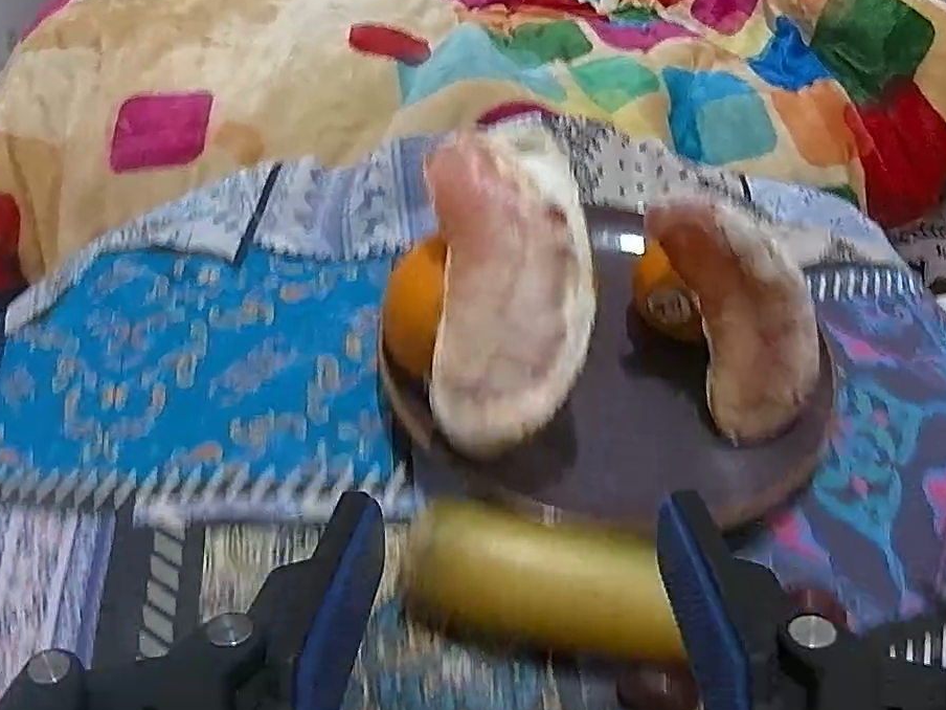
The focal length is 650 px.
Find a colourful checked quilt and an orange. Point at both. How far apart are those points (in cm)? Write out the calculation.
Colourful checked quilt: pixel (181, 67), depth ≈ 49.0 cm
Orange: pixel (413, 304), depth ≈ 22.3 cm
Gap in the image plane ≈ 36.4 cm
Depth gap = 49.0 − 22.3 = 26.7 cm
Straight-line distance = √(gap in the image plane² + depth gap²) = √(36.4² + 26.7²) = 45.1 cm
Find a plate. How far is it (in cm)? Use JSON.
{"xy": [634, 436], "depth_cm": 24.6}
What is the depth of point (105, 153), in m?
0.441
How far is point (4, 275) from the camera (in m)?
0.448
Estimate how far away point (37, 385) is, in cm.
23.9
